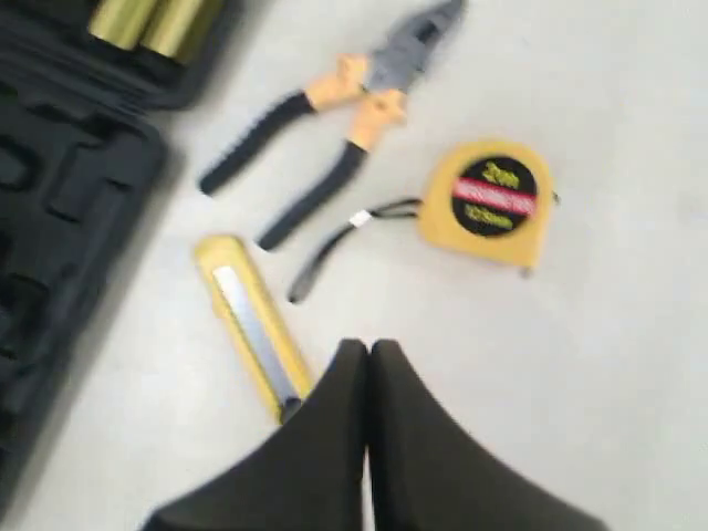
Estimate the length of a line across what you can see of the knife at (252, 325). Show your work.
True size: about 2.5 cm
Edges: (231, 337), (277, 313)
Size in pixels = sqrt((277 - 231)^2 + (337 - 313)^2) = 52 px
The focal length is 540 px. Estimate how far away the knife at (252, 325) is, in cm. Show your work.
Depth = focal length * true size / size in pixels = 540 * 2.5 / 52 = 26.0 cm
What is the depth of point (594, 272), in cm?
27.7
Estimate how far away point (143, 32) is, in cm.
25.5
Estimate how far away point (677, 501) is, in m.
0.277
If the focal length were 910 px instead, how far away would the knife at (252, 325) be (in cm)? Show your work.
Depth = focal length * true size / size in pixels = 910 * 2.5 / 52 = 43.8 cm
